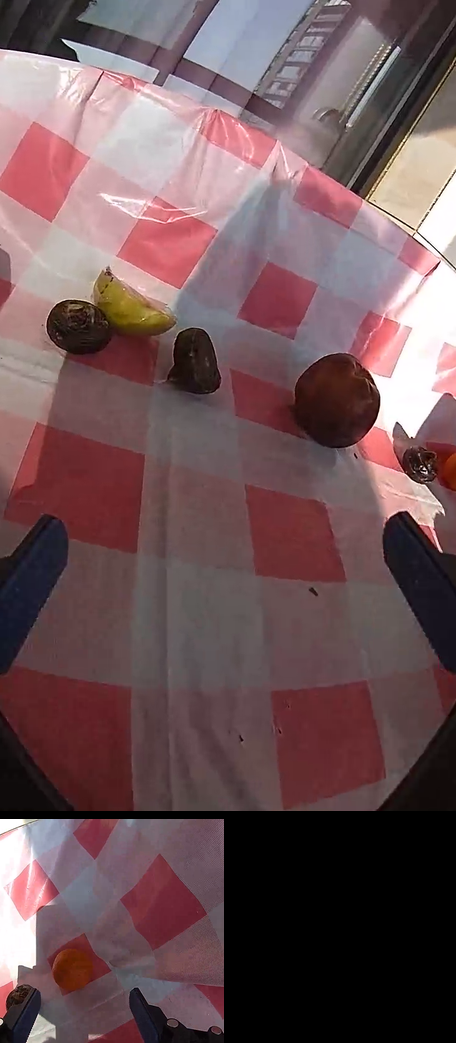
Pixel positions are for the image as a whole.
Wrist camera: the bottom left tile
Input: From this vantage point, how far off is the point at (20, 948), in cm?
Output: The point at (20, 948) sits about 17.7 cm away.
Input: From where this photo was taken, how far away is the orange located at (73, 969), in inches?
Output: The camera is 5.2 in from the orange located at (73, 969).
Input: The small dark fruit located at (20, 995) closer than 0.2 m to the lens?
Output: yes
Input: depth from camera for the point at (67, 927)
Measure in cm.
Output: It's roughly 17.4 cm from the lens.
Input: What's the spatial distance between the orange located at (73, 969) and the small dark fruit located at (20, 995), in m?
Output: My estimate is 0.059 m.
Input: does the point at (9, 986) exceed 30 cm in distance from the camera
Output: no
